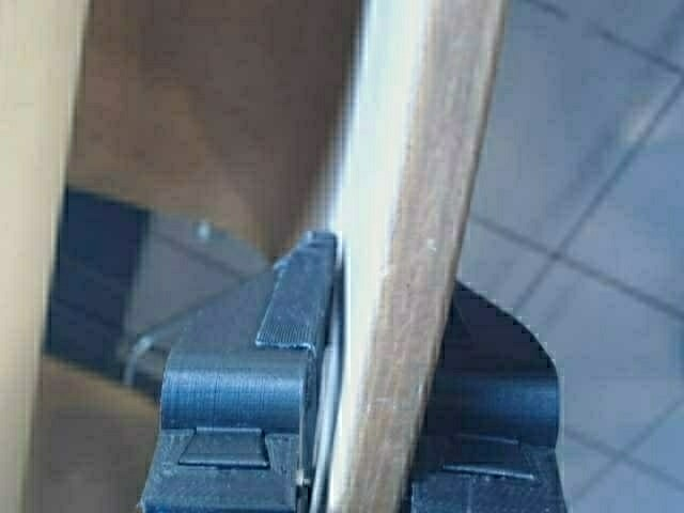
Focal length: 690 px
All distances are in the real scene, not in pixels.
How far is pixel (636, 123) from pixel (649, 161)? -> About 2.1 in.
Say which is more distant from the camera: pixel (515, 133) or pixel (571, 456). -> Pixel (571, 456) is further away.
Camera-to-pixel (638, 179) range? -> Maybe 35.4 in.
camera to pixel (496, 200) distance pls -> Somewhere near 37.3 in.
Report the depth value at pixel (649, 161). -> I'd estimate 34.7 in.
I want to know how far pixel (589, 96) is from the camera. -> The camera is 34.0 in from pixel (589, 96).
